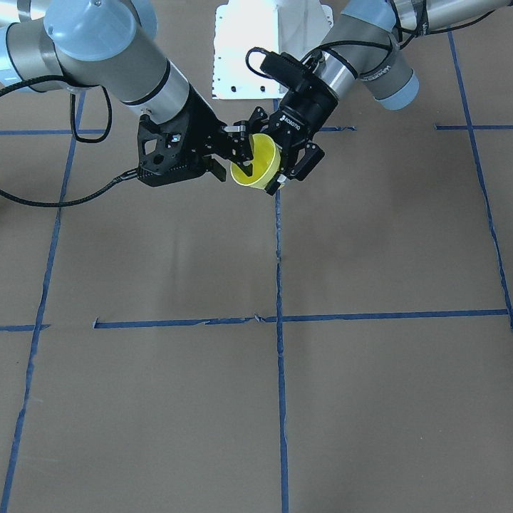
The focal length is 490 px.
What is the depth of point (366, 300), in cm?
85.5
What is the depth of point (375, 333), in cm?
83.2
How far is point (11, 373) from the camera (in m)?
0.781
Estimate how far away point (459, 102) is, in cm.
105.5
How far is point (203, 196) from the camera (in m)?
0.928
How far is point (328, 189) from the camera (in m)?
0.946
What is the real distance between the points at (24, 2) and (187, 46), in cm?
46.7
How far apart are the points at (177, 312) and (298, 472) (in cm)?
32.4
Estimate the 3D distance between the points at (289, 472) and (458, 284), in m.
0.427
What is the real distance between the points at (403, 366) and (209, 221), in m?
0.431
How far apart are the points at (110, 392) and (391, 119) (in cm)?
73.5
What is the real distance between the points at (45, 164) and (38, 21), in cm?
46.5
